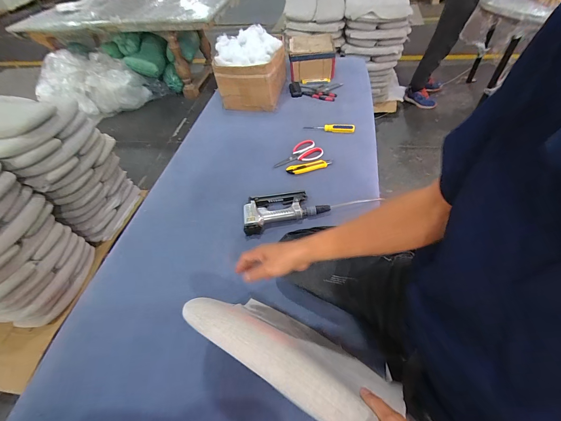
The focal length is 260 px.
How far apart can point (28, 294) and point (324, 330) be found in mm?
1359

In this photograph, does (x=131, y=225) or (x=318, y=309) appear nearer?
(x=318, y=309)

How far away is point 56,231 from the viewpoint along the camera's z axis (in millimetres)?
1310

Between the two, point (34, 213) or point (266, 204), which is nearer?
point (266, 204)

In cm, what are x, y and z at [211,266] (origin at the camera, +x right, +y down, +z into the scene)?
(-18.6, 15.0, 69.7)

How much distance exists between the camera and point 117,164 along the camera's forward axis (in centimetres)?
160.5

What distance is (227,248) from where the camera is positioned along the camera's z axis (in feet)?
2.392

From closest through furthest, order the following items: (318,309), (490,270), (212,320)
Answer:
(490,270), (212,320), (318,309)

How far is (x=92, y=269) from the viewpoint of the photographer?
1.438 metres

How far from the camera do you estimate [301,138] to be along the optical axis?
1.010m

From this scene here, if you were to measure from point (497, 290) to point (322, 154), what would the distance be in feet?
2.487

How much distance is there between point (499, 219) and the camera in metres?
0.221

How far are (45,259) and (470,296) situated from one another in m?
1.630

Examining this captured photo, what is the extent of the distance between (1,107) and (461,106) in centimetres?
307.7

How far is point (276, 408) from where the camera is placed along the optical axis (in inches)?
19.97

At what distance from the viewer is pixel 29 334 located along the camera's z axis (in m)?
1.231

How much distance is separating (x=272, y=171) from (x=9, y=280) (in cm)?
121.2

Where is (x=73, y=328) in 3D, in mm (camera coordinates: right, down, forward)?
(-479, 271, 600)

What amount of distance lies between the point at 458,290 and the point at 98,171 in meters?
1.748

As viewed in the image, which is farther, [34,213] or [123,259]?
[34,213]

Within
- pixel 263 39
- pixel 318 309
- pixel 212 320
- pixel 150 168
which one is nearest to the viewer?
pixel 212 320

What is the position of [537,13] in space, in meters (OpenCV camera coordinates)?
(1.469, -1.125, 1.482)

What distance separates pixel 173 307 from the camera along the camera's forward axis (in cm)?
63.2
